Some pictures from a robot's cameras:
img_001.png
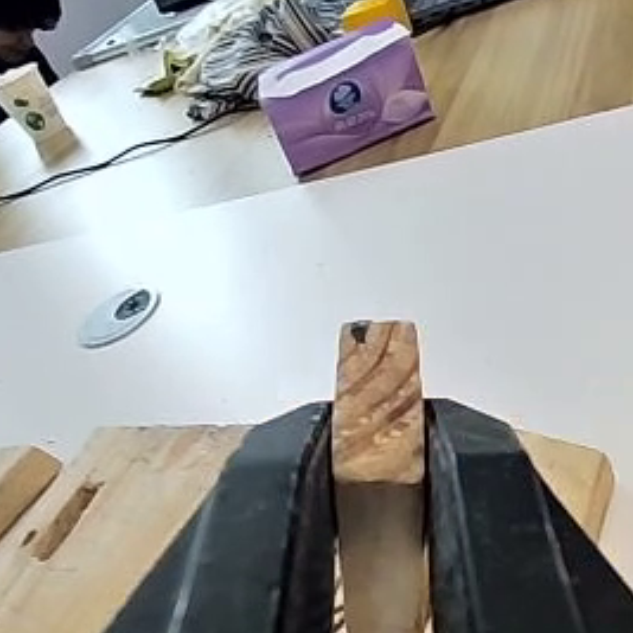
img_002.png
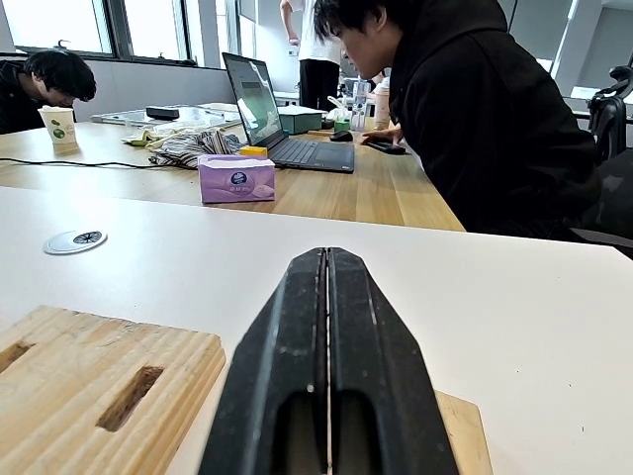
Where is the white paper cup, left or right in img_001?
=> left
